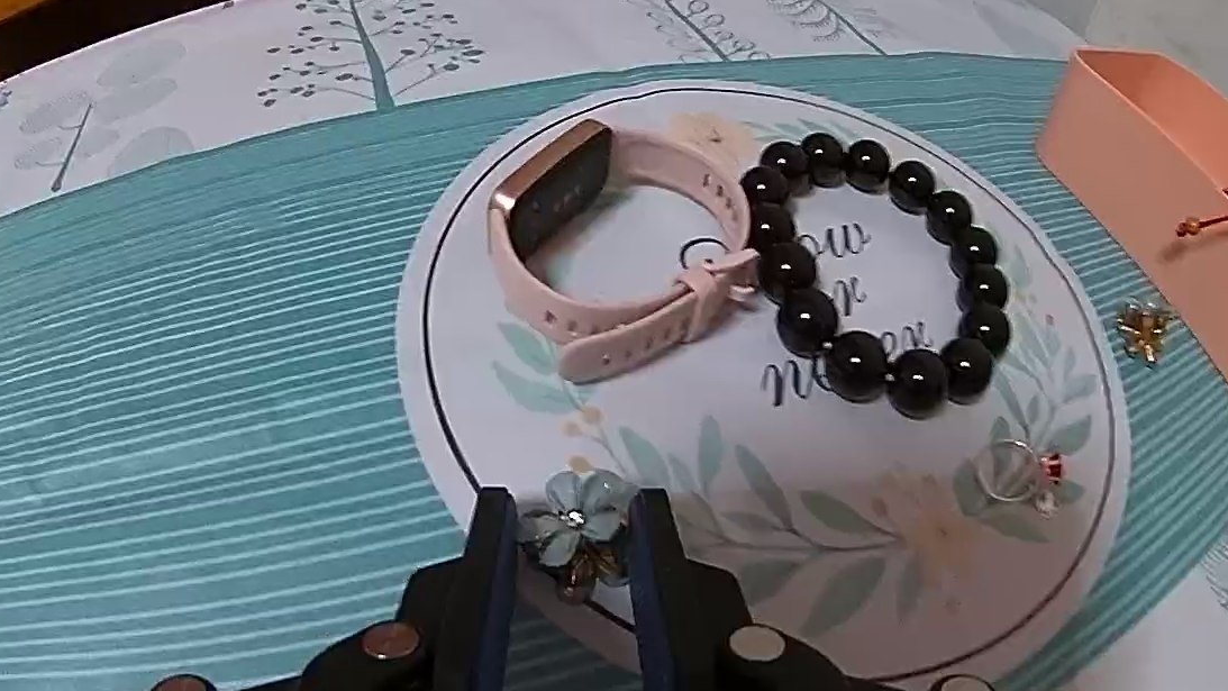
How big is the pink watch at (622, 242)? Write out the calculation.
Physical size ≈ 5.8 cm
Opposite edges: (548, 145), (695, 338)
Size in pixels = √((695 − 548)² + (338 − 145)²) = 243 px
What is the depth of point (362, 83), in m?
0.226
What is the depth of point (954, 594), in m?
0.118
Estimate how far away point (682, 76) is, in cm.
23.2
